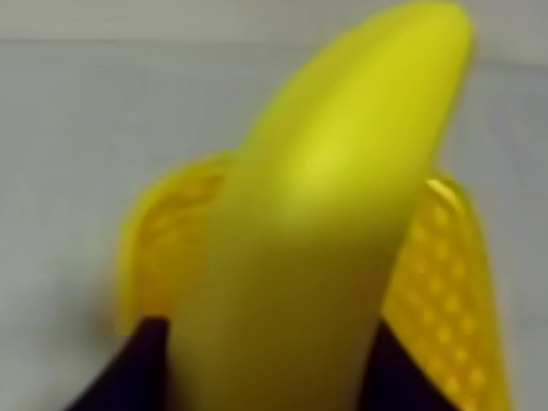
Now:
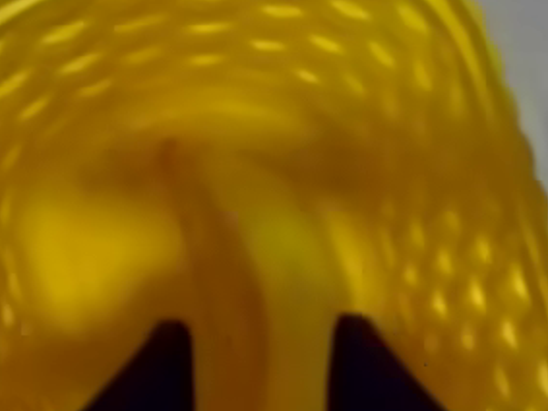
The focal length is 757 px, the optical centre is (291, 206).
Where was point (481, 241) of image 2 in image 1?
[461, 352]
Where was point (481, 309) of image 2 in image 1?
[455, 394]
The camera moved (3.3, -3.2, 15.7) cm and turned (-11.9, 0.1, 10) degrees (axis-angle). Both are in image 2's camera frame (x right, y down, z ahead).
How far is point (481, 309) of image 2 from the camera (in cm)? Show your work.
Same point in image 1: (455, 394)
Lens distortion: too large to triangulate
Depth ≈ 23.8 cm
